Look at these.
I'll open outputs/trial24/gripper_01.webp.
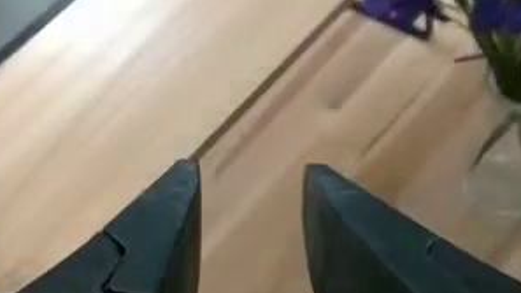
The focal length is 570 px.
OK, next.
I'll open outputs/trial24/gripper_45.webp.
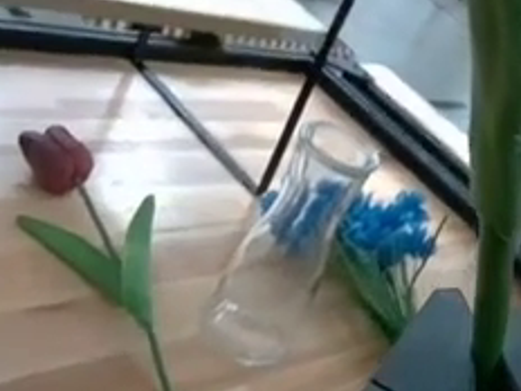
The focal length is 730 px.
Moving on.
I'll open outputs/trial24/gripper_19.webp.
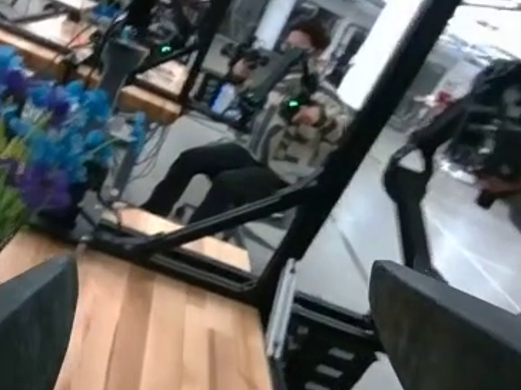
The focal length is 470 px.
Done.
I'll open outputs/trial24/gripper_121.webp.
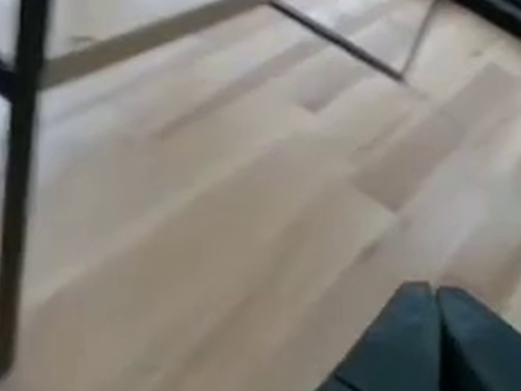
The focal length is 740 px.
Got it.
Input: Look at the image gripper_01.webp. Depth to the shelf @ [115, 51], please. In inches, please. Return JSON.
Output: {"answer_in": 16.6}
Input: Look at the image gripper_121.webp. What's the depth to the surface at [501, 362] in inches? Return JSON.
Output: {"answer_in": 3.0}
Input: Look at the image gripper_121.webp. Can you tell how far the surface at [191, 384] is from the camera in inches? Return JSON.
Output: {"answer_in": 13.0}
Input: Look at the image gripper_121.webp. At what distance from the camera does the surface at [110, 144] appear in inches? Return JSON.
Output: {"answer_in": 17.3}
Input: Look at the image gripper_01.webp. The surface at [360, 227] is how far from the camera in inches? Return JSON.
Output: {"answer_in": 3.2}
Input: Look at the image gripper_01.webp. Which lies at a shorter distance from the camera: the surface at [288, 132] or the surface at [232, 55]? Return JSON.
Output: {"answer": "surface at [232, 55]"}
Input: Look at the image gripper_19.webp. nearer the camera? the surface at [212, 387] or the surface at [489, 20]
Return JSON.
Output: {"answer": "surface at [212, 387]"}
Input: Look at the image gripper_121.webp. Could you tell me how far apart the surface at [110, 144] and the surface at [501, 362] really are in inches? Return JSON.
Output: {"answer_in": 15.1}
